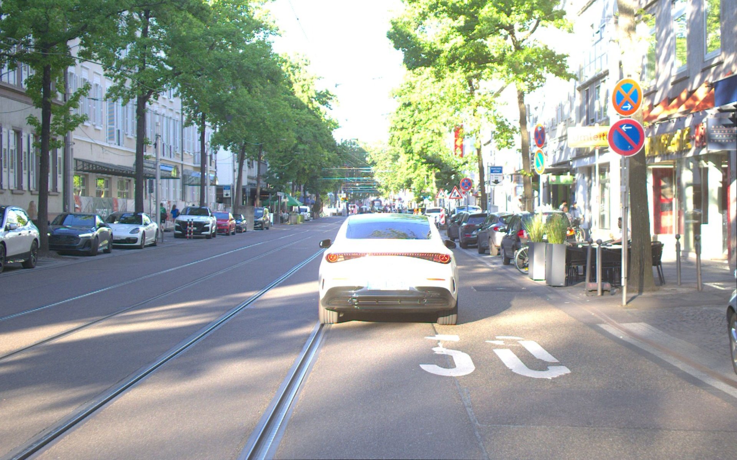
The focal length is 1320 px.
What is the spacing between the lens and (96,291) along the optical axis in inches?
955

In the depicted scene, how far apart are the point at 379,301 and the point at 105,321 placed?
426cm

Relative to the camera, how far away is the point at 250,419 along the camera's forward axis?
9.49m

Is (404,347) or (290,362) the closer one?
(290,362)

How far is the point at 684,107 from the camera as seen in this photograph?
35.6m

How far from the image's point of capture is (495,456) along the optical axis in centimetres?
812

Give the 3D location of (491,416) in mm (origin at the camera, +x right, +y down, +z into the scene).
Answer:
(922, 1397, 9675)

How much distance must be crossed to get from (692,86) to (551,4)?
203 inches

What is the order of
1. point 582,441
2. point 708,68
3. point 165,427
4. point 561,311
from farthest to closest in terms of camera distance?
point 708,68 → point 561,311 → point 165,427 → point 582,441

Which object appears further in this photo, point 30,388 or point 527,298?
point 527,298

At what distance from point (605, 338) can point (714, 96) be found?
1679cm

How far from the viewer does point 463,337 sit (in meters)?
15.5

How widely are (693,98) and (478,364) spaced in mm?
24470

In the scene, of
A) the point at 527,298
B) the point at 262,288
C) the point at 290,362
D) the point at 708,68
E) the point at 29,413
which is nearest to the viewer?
the point at 29,413

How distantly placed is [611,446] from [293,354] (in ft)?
19.0

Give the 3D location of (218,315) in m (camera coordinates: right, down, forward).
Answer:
(-2.10, 1.27, 18.77)

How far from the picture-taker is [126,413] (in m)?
9.90

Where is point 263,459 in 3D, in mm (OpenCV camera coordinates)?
(-625, 1429, 8056)

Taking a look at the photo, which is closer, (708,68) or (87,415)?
(87,415)

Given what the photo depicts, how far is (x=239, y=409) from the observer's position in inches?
395

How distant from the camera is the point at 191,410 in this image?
10.0 meters

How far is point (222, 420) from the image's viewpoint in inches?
373

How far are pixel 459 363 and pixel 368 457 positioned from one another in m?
4.87
